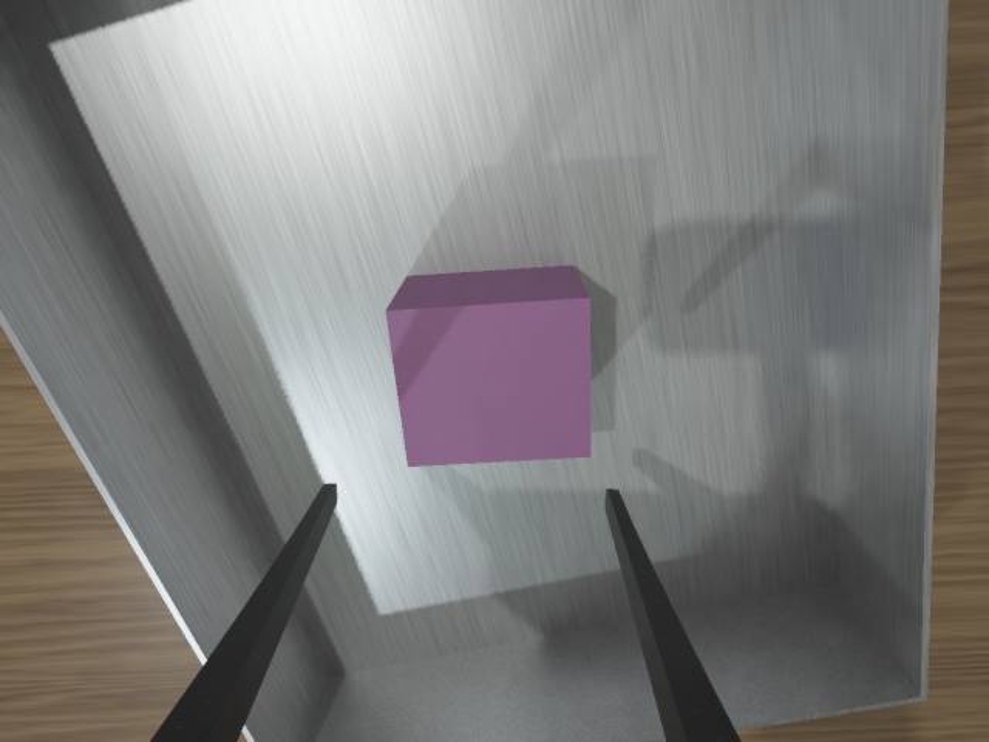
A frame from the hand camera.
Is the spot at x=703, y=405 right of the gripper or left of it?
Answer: Right, that's it.
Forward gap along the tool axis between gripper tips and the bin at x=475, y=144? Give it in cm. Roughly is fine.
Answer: Still 5 centimeters.
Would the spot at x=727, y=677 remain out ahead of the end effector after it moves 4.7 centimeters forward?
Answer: nope
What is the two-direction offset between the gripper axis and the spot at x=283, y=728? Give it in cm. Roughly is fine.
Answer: 8 centimeters to the left and 12 centimeters down.
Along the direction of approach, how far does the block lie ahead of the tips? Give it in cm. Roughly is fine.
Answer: Roughly 1 centimeter.
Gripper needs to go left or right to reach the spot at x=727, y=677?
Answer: The answer is right.
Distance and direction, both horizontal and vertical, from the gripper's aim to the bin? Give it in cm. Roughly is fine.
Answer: Shift 0 centimeters to the right and 9 centimeters up.
